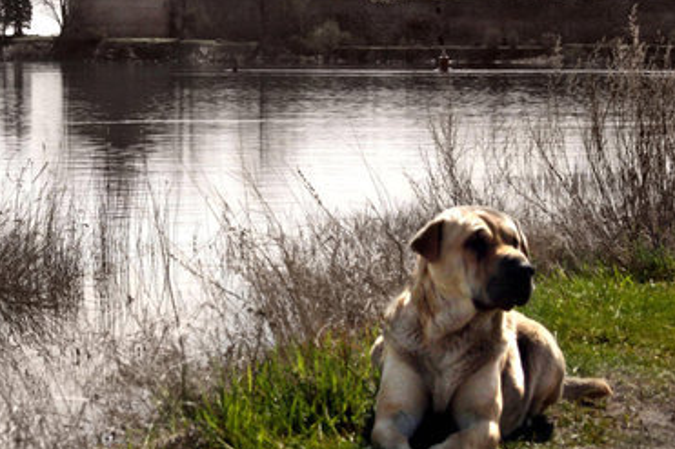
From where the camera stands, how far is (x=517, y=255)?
4416mm

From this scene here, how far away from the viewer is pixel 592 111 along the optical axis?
9.84 m

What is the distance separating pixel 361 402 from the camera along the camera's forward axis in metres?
5.53

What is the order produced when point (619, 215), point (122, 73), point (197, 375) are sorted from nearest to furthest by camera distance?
point (197, 375) < point (619, 215) < point (122, 73)

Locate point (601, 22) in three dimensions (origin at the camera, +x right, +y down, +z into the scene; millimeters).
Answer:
(14062, -10755, 67180)

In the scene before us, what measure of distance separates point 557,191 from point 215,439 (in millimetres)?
6230

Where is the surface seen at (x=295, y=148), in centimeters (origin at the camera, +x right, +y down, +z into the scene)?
(-81, -148, 2464)

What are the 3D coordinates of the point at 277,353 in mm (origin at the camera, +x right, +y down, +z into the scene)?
(-295, 635, 6347)

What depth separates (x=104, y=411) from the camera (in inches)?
244

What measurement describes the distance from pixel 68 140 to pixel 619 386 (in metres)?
21.8

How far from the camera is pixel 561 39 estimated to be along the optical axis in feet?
218

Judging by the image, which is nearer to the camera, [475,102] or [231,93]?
[475,102]

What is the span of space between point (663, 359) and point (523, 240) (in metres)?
2.19

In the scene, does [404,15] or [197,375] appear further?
[404,15]

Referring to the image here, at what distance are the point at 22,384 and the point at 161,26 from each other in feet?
221

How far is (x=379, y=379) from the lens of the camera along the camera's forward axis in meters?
5.53

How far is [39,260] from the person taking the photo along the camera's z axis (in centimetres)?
1180

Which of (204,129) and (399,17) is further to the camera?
(399,17)

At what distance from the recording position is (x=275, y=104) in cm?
3820

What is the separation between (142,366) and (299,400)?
1.30 metres

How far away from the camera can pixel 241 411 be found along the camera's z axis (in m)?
5.42

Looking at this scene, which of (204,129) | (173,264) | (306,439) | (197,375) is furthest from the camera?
(204,129)

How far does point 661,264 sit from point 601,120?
1650 mm
